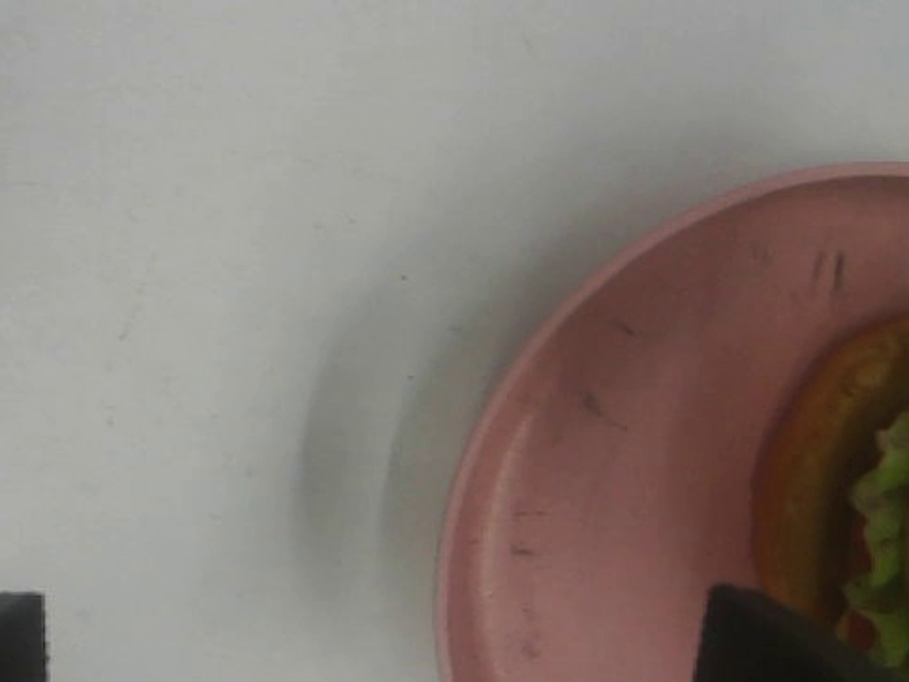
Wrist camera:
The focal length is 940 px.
Q1. Where should a robot be, right or left of the burger near (883, 504), to push it away from the side edge of the picture it's nearest?
A1. right

Q2. If this photo were flipped top-to-bottom, on which side of centre would the burger near (883, 504) be: right or left?
A2. right

